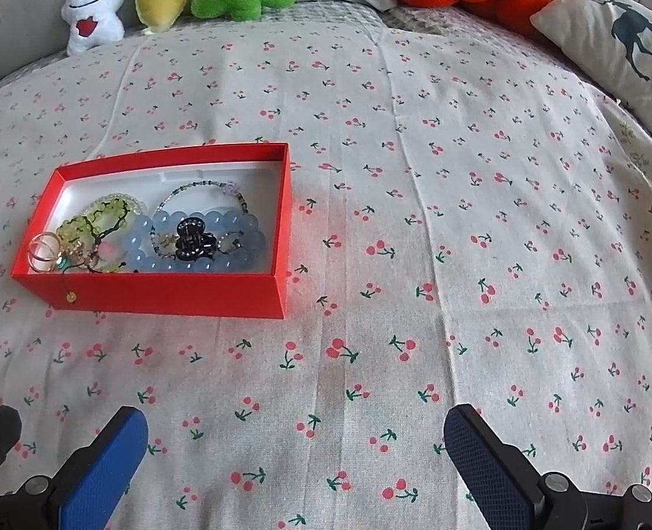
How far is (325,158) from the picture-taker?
0.934ft

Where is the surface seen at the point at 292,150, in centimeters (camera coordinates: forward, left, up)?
(28.8, 2.7, 9.7)

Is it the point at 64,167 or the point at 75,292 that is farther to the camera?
the point at 64,167

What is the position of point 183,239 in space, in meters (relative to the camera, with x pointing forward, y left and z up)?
(0.179, 0.076, 0.015)

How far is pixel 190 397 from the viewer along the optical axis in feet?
0.571

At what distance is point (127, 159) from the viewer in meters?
0.206

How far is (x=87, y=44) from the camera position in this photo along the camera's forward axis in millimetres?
415

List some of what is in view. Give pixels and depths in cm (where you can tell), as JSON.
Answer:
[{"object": "deer pillow", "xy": [641, 52]}, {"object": "black hair clip", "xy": [192, 242], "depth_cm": 17.9}, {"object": "green bead bracelet", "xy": [94, 224]}, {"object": "thin beaded chain", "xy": [207, 183]}, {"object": "blue bead bracelet", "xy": [232, 224]}]

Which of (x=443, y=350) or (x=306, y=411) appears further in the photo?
(x=443, y=350)

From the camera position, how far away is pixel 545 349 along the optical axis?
0.648 feet

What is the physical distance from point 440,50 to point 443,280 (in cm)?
32.8

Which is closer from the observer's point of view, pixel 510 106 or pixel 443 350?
pixel 443 350

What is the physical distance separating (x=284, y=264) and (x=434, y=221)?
0.118 metres

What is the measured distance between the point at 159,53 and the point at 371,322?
387 mm

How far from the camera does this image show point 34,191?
0.254 metres

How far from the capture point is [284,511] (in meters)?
0.142

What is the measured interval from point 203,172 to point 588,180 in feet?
1.228

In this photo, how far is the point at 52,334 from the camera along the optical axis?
191mm
